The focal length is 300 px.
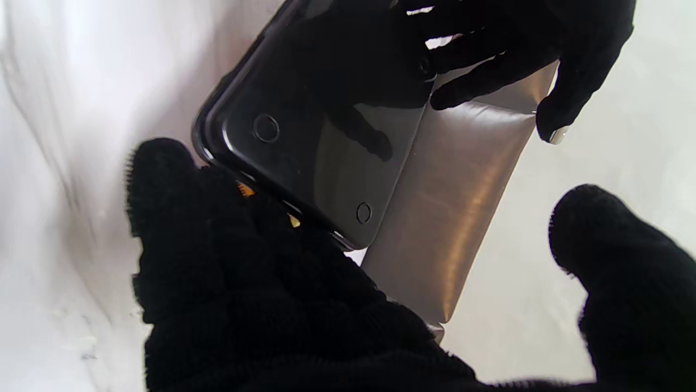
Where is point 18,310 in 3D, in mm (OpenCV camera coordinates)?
(-200, 69, 176)

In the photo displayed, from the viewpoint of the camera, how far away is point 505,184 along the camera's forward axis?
0.48 metres

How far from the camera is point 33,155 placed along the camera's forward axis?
0.530 ft

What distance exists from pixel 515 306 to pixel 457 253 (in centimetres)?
11.0

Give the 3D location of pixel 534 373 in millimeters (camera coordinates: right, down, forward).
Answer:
(257, 242, 403)

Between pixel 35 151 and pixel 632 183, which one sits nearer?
pixel 35 151

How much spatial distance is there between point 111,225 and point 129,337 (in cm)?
10.2

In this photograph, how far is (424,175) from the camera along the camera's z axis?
552 mm

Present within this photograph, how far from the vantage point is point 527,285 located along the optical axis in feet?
1.43

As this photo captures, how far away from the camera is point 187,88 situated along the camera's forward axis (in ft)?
0.71

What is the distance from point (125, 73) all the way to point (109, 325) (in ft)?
0.60

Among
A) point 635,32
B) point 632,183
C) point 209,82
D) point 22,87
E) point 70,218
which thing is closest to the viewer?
point 22,87

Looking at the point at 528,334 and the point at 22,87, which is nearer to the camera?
the point at 22,87

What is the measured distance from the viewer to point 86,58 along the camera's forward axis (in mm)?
167

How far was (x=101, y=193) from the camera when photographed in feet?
0.63

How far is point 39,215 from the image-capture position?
6.74 inches

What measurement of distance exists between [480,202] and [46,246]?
517 millimetres

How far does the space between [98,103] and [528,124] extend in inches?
21.80

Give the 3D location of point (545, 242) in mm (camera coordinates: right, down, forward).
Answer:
(294, 67, 439)

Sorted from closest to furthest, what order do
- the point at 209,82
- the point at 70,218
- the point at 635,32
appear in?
1. the point at 70,218
2. the point at 209,82
3. the point at 635,32

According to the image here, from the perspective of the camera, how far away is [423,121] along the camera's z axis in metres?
0.58

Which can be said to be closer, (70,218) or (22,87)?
(22,87)

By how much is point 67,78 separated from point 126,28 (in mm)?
45
